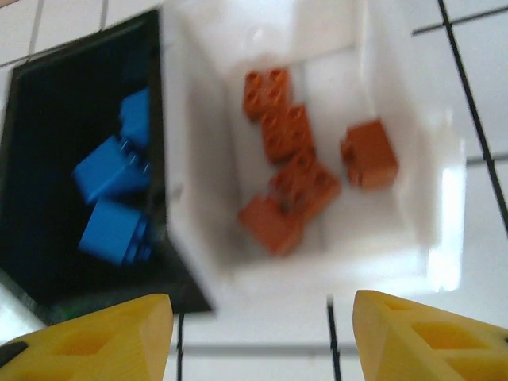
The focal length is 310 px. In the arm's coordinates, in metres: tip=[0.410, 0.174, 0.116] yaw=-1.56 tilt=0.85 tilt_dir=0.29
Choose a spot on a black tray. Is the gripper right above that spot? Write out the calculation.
Black tray: pixel (48, 103)
Going straight down, the gripper lands at: (313, 307)
Offset right in the picture ≈ -0.168 m
Offset up in the picture ≈ 0.140 m
Picture right, in the arm's axes = (cos(yaw), sin(yaw)) = (cos(-1.56), sin(-1.56)) = (0.011, -1.000)
Picture up, in the arm's axes = (-sin(yaw), cos(yaw)) = (1.000, 0.011)
Move = offset right · picture right + offset up · picture up = -0.168 · (0.011, -1.000) + 0.140 · (1.000, 0.011) = (0.138, 0.170) m
Target = tip + move = (0.410, 0.174) + (0.138, 0.170) = (0.548, 0.344) m
Length of the move = √(0.138² + 0.170²) = 0.219 m
Lined up (within 0.02 m)? 0.219 ≥ 0.02, so no
